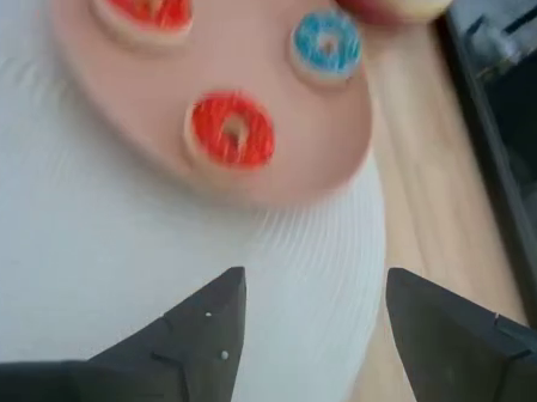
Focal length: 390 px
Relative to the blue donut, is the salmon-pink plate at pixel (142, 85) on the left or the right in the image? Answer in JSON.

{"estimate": "left"}

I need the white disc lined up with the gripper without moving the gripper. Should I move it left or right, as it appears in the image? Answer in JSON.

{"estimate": "right"}

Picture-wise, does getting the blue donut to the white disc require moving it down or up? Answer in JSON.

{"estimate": "down"}

